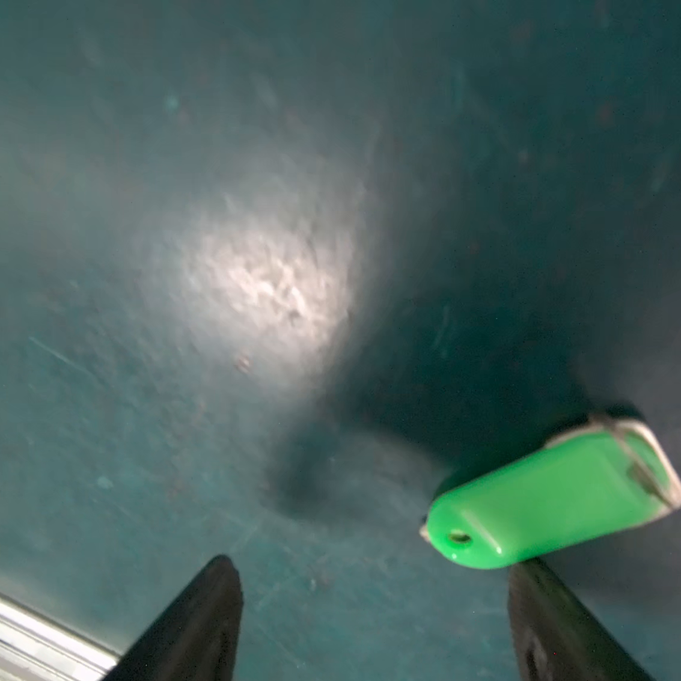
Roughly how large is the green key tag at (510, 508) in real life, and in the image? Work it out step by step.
Physical size ≈ 5.1 cm
Endpoints: (424, 537), (666, 456)
Size in pixels = √((666 − 424)² + (537 − 456)²) = 255 px
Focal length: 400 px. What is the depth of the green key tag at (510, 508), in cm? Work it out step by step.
Depth = focal length × physical size ÷ size in pixels = 400 × 5.1 ÷ 255 = 8.0 cm
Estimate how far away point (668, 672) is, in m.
0.098
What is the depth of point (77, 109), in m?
0.074
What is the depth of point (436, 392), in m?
0.081
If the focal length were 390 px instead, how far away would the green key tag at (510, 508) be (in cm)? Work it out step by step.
Depth = focal length × physical size ÷ size in pixels = 390 × 5.1 ÷ 255 = 7.8 cm
